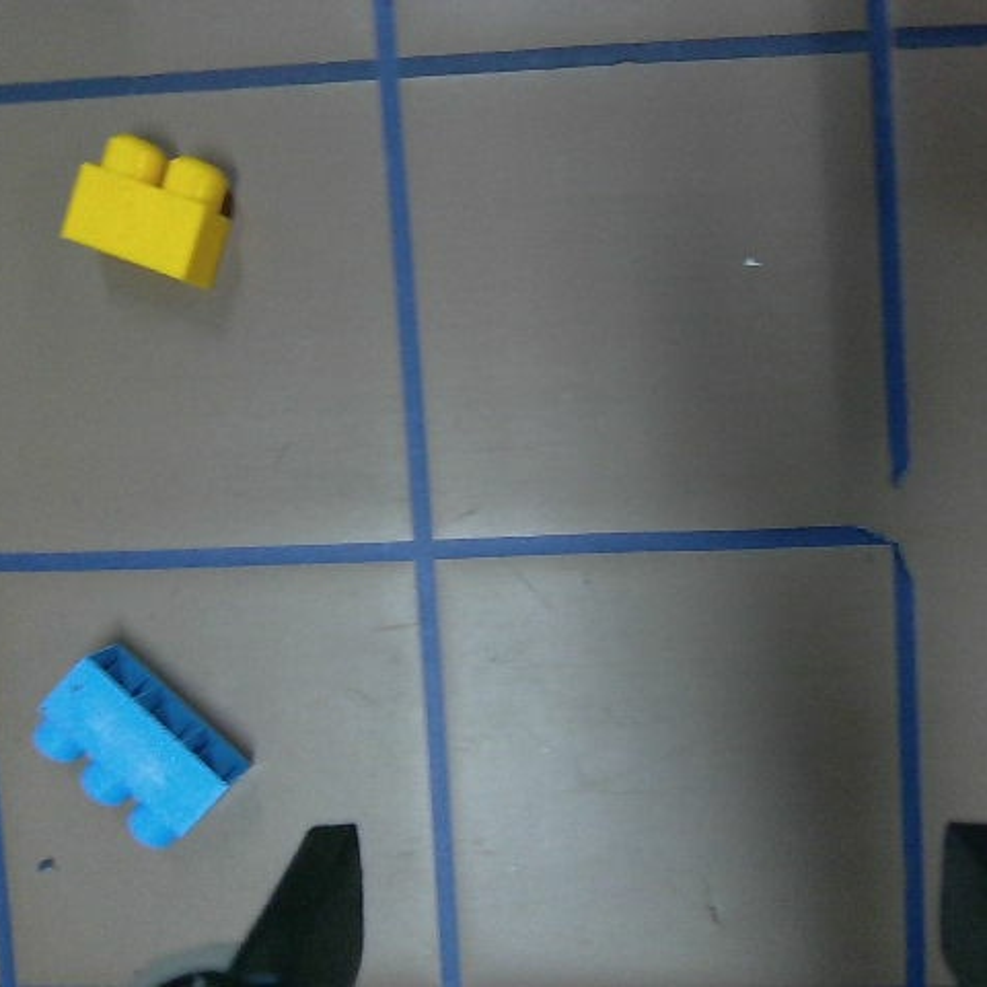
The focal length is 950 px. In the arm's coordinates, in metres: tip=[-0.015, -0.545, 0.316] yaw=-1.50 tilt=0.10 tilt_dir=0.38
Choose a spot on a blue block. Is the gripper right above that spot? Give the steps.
Blue block: pixel (114, 714)
Where the gripper would land: (633, 598)
Error right in the image ≈ -0.256 m
Error up in the image ≈ -0.049 m
Image right, in the arm's axes = (cos(yaw), sin(yaw)) = (cos(-1.50), sin(-1.50)) = (0.071, -0.997)
Image up, in the arm's axes = (-sin(yaw), cos(yaw)) = (0.997, 0.071)
Move = error right × image right + error up × image up = -0.256 × (0.071, -0.997) + (-0.049) × (0.997, 0.071) = (-0.067, 0.252) m
Goal = tip + move = (-0.015, -0.545) + (-0.067, 0.252) = (-0.082, -0.293) m
Length of the move = √((-0.067)² + 0.252²) = 0.261 m
Lined up (within 0.02 m)? 0.261 ≥ 0.02, so no
